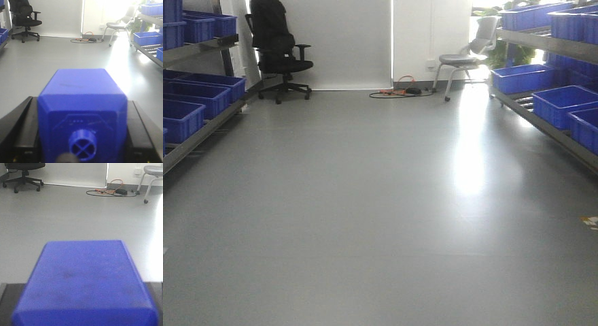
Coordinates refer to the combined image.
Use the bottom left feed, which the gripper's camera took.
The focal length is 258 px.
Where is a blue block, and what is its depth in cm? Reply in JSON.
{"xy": [84, 264], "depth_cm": 10.0}
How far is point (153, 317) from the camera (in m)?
0.071
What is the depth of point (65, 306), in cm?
7.5
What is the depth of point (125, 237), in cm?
243.2
